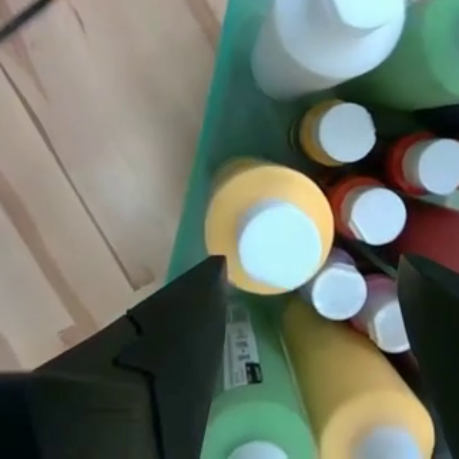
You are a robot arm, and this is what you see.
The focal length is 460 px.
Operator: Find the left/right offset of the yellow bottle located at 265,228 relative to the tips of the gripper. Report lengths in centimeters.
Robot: Left by 1.6 centimeters.
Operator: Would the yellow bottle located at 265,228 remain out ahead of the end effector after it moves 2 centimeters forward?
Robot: Yes.
